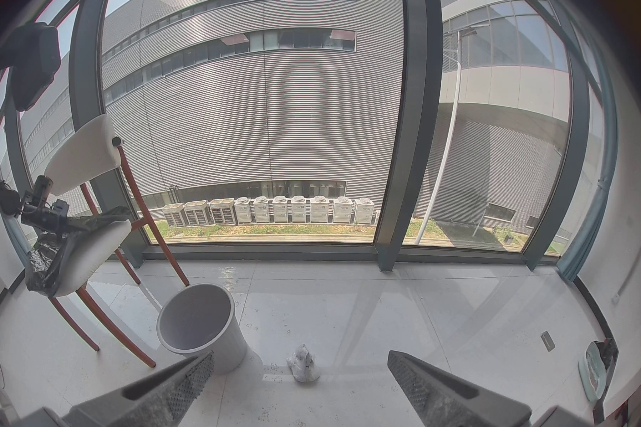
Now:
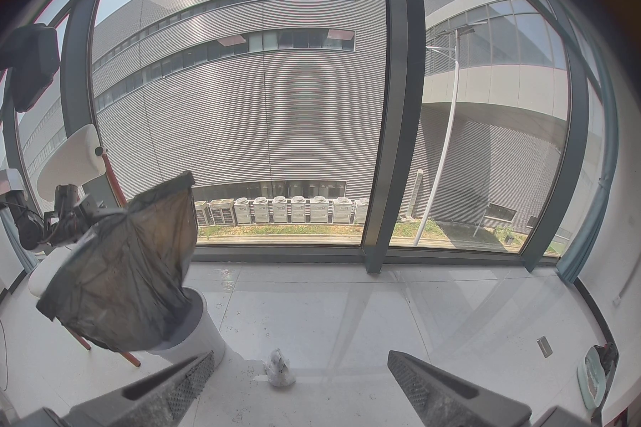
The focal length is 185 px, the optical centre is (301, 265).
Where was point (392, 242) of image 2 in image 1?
[401, 240]
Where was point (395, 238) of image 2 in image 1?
[404, 237]
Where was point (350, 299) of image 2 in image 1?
[363, 295]
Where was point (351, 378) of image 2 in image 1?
[369, 370]
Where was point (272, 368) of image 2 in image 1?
[294, 362]
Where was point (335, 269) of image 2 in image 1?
[347, 265]
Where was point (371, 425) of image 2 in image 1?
[389, 414]
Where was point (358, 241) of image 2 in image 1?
[367, 240]
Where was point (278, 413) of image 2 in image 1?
[300, 407]
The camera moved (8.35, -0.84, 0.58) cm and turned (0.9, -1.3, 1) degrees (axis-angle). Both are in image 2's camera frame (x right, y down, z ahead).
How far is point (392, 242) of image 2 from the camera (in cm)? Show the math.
Same point in image 1: (401, 240)
Lens distortion: too large to triangulate
Depth ≈ 95.0 cm
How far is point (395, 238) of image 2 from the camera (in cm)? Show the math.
Same point in image 1: (404, 237)
Lens distortion: too large to triangulate
Depth ≈ 93.3 cm
